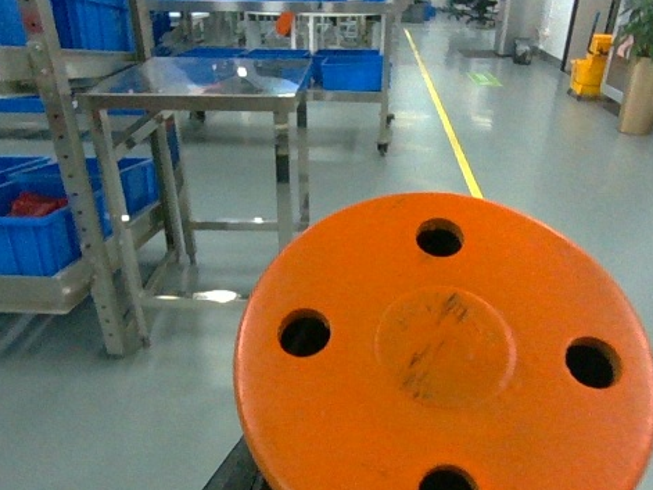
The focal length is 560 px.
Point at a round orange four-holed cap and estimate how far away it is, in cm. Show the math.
Pixel: (447, 383)
Edge pixels: (254, 292), (636, 483)
Size in the image = sqrt((636 - 254)**2 + (483 - 292)**2) = 427 px
True size ~ 5.0 cm
Depth = focal length * true size / size in the image = 560 * 5.0 / 427 = 6.6 cm
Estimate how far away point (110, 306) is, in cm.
162.4
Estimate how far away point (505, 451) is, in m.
0.06
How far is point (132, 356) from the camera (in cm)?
175.7
